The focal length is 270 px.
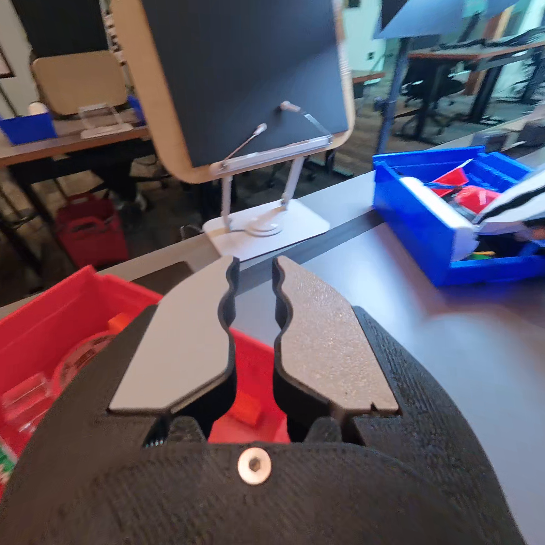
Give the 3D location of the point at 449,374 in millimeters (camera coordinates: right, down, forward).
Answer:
(196, 115, 319)

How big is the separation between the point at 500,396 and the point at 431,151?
463 millimetres

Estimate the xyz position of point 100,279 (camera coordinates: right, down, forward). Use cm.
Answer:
(-20.7, 0.9, 31.6)

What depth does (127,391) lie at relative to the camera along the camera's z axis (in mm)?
64

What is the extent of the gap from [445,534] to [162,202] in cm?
247.5

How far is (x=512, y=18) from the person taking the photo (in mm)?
4785

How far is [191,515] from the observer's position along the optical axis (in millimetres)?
42

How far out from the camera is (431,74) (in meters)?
2.916

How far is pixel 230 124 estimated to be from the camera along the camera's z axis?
39.5 cm

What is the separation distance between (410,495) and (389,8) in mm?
710

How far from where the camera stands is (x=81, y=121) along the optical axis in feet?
4.746

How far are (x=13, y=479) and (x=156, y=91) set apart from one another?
0.416 meters

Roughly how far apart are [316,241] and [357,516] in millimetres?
495

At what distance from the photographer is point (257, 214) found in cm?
59.3

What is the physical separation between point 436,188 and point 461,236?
0.137 metres

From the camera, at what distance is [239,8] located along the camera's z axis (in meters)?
0.373

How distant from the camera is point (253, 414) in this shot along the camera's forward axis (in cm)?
27.1

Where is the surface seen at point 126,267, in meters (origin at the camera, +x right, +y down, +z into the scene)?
(-0.265, -0.008, 0.479)
